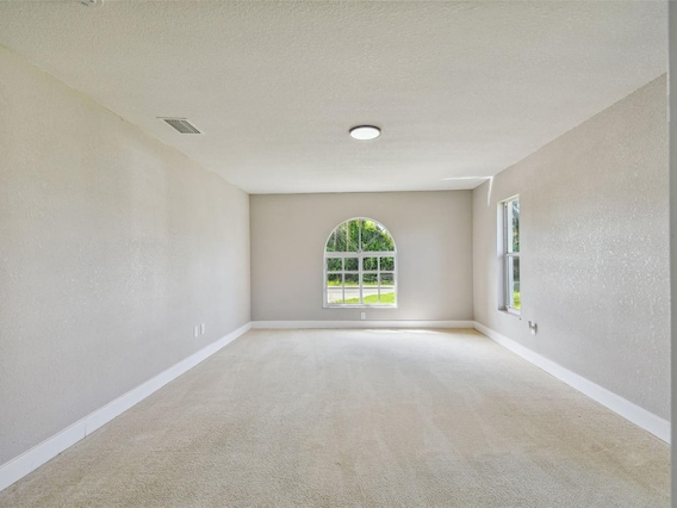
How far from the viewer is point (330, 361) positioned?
4.58 m

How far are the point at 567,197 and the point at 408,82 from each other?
206cm

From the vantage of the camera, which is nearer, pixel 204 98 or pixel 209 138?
pixel 204 98

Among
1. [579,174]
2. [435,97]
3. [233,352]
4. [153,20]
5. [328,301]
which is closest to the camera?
[153,20]

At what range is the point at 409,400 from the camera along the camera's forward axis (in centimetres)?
331

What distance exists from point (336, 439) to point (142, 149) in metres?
2.94

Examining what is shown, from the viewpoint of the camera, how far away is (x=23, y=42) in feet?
6.98

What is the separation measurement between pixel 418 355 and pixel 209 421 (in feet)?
8.90

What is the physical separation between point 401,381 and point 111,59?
11.2 feet

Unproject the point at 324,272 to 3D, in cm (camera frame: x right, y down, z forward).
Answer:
(-24, 33, 694)

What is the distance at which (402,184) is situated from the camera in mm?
6117

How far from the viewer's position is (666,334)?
8.14 ft

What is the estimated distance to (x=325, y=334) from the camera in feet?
20.5

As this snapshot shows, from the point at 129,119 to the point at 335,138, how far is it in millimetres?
1776

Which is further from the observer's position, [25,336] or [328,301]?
[328,301]

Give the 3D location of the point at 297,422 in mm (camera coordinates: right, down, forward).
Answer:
(-300, 1240, 2877)

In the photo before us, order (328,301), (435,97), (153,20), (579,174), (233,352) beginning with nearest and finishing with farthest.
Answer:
(153,20) < (435,97) < (579,174) < (233,352) < (328,301)

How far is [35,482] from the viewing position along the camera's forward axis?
2.19 meters

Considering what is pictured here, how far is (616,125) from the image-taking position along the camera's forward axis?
292 centimetres

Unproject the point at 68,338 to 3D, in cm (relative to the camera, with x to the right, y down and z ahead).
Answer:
(-177, 55, 261)

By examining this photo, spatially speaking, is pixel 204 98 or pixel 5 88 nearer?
pixel 5 88

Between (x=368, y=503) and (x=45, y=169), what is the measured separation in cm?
269

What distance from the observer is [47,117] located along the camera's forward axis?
248 cm
